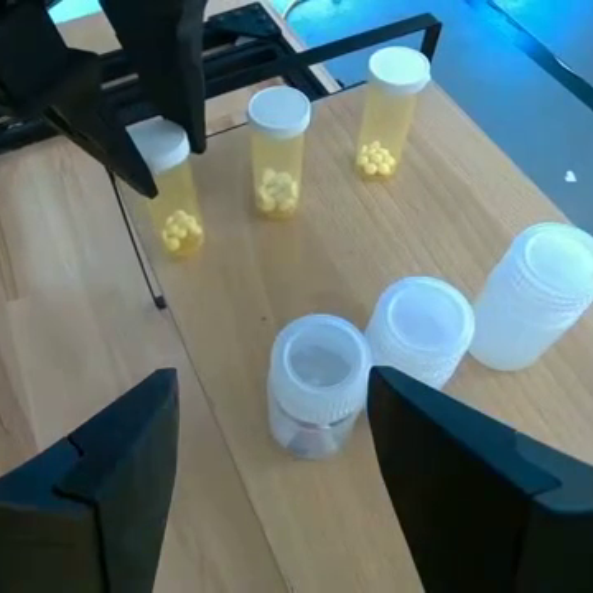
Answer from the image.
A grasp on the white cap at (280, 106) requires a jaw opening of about three centimetres.
